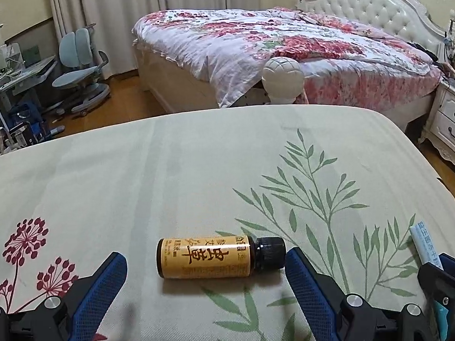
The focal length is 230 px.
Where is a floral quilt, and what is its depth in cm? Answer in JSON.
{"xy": [353, 63], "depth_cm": 53.4}
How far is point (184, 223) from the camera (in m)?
0.162
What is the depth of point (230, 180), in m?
0.187
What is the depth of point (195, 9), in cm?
211.6
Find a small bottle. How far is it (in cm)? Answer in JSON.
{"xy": [238, 256], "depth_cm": 11.8}
